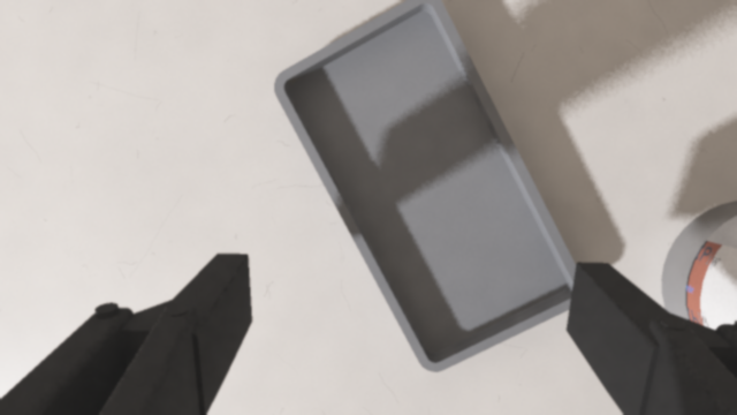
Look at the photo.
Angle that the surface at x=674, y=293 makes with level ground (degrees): 90
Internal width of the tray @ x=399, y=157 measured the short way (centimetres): 5.5
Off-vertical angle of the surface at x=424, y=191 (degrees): 90
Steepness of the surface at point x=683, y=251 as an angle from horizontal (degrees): 90
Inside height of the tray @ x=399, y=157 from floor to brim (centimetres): 0.9
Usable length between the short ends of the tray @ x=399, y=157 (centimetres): 10.8
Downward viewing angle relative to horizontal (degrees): 83
